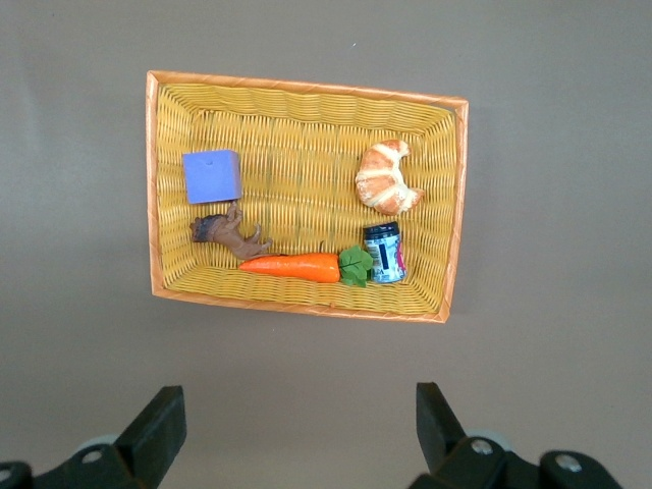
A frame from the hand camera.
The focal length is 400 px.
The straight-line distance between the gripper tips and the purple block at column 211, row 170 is 38cm.
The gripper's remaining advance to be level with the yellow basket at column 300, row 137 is 40cm.
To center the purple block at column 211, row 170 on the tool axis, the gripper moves 13cm left and 12cm up.
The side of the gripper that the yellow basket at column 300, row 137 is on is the left.
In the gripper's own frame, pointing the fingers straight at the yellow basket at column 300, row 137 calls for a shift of 2cm left and 16cm up.
